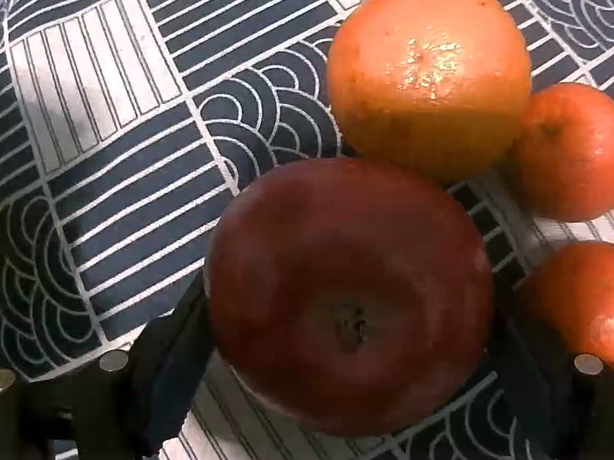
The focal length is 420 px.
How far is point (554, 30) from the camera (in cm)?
15.8
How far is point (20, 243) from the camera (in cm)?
12.9
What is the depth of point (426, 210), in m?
0.09
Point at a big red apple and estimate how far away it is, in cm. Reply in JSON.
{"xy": [347, 296], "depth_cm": 7.8}
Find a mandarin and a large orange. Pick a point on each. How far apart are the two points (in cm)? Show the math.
Mandarin: pixel (574, 152), depth ≈ 10.8 cm
Large orange: pixel (430, 73), depth ≈ 10.3 cm
Gap in the image plane ≈ 4.8 cm
Depth gap = 10.8 - 10.3 = 0.5 cm
Distance = sqrt(gap in the image plane^2 + depth gap^2) = sqrt(4.8^2 + 0.5^2) = 4.8 cm
